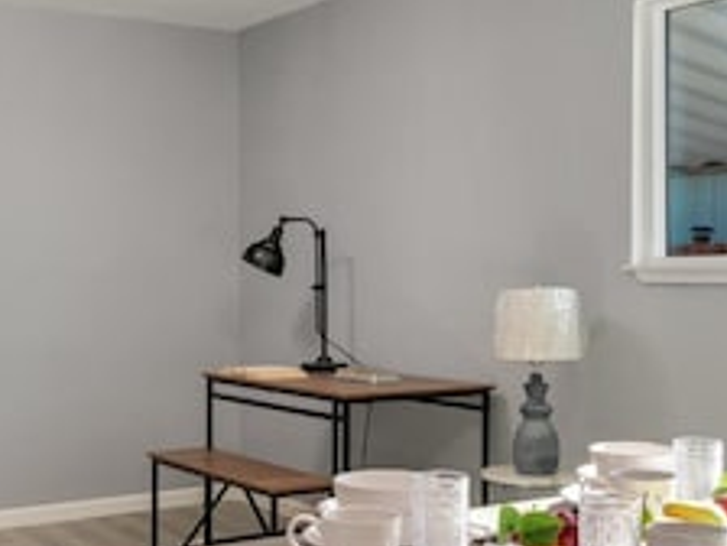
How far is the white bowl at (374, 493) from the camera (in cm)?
162.2
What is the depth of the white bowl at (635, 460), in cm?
199.3
